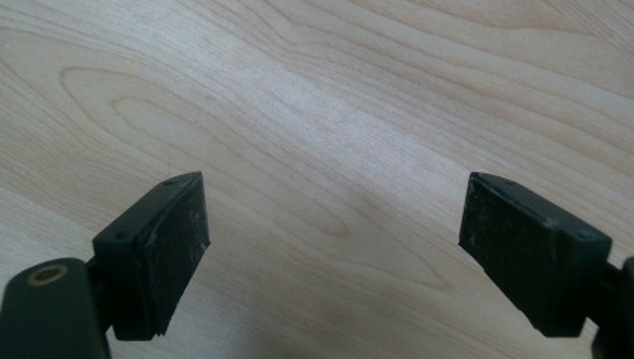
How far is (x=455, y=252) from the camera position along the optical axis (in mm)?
125

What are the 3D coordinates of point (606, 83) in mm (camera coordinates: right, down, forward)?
(119, -39, 132)

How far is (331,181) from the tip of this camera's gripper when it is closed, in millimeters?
11

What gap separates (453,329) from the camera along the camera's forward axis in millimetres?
124

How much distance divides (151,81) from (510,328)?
165 mm

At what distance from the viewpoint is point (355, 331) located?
121 millimetres

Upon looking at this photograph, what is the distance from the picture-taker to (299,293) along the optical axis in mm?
119

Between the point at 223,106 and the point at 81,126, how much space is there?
1.98 inches

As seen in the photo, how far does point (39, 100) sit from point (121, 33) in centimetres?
3.7

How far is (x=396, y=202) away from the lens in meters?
0.12

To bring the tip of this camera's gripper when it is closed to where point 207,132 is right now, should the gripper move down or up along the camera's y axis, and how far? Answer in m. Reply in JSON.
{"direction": "up", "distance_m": 0.024}

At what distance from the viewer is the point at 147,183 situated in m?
0.12

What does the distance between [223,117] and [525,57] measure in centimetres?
12.2

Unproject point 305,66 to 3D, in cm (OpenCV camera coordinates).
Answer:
(-0.4, -4.2, 12.3)

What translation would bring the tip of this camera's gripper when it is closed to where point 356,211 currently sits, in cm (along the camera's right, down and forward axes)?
(0.6, 0.6, 1.0)

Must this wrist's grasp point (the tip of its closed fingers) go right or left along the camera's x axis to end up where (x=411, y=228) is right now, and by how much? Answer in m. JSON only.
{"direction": "right", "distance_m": 0.027}

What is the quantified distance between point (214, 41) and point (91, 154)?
60 millimetres

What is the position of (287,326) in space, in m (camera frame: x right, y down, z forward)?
(-0.010, 0.054, 0.119)

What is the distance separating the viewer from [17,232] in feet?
0.37

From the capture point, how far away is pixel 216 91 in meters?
0.12

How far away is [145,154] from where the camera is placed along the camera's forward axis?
117 mm

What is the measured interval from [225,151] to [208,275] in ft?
0.15
